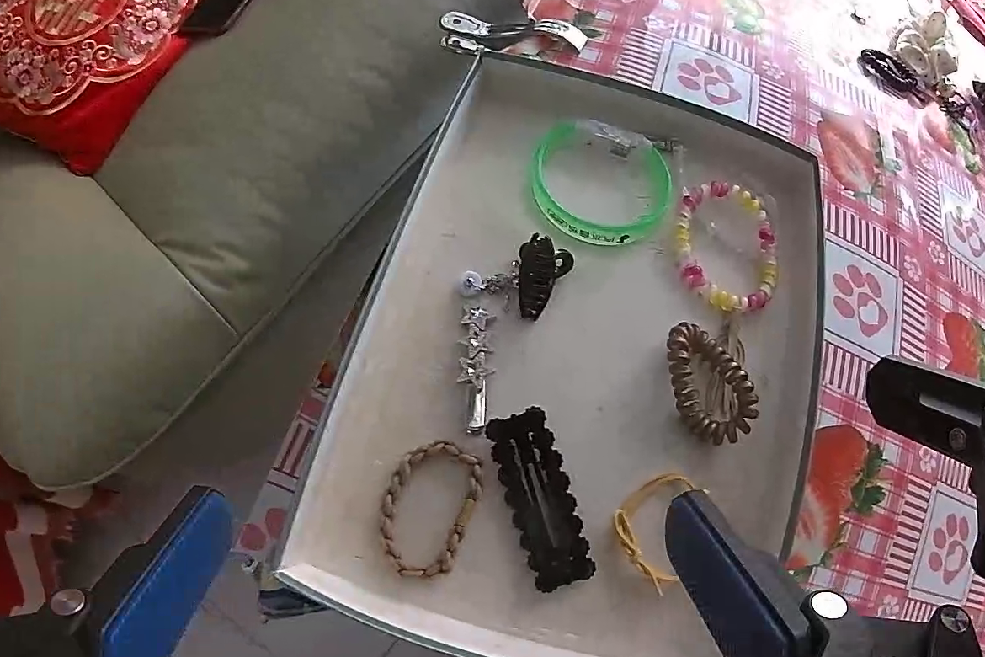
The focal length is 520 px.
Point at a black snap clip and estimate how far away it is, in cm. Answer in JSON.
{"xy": [542, 500], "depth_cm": 21.6}
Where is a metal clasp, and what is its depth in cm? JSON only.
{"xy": [483, 29], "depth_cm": 33.3}
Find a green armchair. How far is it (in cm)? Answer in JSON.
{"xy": [172, 239], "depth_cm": 40.8}
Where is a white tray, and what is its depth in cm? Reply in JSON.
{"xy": [813, 307], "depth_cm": 21.5}
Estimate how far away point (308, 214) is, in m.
0.432
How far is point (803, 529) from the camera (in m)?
0.210
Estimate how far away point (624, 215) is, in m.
0.260
